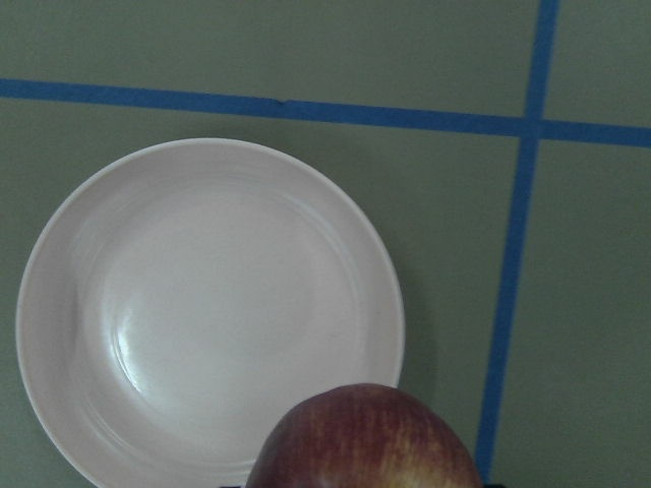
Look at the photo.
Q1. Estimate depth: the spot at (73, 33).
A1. 25.7 centimetres

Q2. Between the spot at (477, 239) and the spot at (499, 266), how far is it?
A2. 1.9 centimetres

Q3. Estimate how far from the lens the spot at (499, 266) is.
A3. 25.7 centimetres

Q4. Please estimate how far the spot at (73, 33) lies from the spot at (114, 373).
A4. 19.0 centimetres

